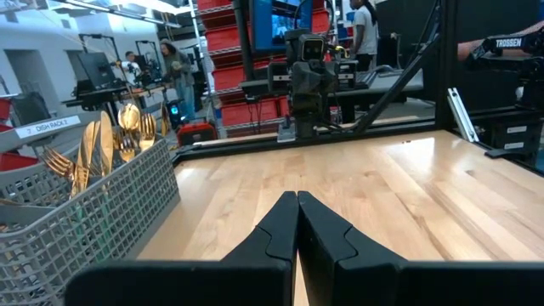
[request] How far apart are pixel (352, 126) and pixel (101, 160) in real space, point to point in m?
[reply] 0.592
[request] How far apart are pixel (192, 277) and pixel (270, 20) in real space, point to point in m?
[reply] 1.375
[request] How far apart are pixel (41, 134) and pixel (242, 174) in real space, point to point in m?
[reply] 0.362
[request] Which one is closer to the lens, pixel (352, 126) or pixel (192, 277), in this image?
[reply] pixel (192, 277)
[request] Between pixel (242, 174) and pixel (41, 134), which is further from where the shot was taken?
[reply] pixel (242, 174)
